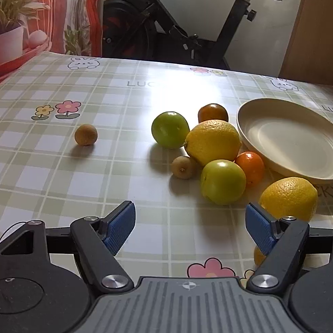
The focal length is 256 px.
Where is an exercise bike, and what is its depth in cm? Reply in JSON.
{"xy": [150, 2], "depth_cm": 108.8}
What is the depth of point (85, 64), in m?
0.493
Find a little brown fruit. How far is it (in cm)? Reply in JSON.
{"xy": [183, 167], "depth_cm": 26.9}
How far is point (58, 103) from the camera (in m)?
0.363
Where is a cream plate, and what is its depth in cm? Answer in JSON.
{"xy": [296, 139], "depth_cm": 37.6}
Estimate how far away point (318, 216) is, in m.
0.263
